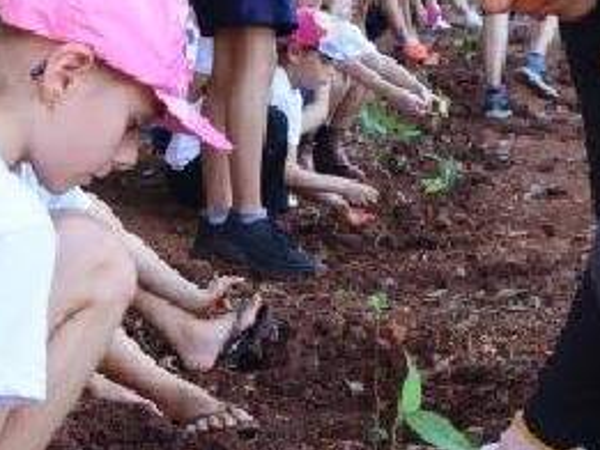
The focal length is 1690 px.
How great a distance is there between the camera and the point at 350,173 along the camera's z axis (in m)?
5.78

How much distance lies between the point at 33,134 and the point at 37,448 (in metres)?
0.41

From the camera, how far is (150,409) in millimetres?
2969

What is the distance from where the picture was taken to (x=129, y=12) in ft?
6.30

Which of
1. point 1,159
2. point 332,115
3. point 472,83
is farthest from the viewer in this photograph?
point 472,83

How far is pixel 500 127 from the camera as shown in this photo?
727cm

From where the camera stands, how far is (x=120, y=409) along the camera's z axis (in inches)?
118

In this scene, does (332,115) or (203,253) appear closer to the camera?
(203,253)

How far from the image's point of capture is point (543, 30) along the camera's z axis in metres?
8.29

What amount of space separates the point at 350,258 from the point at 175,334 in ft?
4.83

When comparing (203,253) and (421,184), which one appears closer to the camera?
(203,253)

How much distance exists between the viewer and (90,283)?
84.6 inches

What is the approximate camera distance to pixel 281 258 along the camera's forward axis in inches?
173

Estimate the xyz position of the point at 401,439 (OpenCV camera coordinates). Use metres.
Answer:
(0.17, 0.37, 2.91)

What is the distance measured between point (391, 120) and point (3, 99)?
16.2 ft

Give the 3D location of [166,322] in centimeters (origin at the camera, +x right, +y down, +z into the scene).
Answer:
(-26, 19, 332)

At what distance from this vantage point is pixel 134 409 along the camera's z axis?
2987 millimetres

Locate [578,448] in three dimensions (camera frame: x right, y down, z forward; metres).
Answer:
(0.39, 0.32, 2.37)

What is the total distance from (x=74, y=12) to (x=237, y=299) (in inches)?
85.7

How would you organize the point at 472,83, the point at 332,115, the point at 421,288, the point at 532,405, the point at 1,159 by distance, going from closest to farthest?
1. the point at 1,159
2. the point at 532,405
3. the point at 421,288
4. the point at 332,115
5. the point at 472,83

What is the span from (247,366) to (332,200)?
172cm

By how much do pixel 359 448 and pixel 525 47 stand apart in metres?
6.59

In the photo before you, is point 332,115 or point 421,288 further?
point 332,115
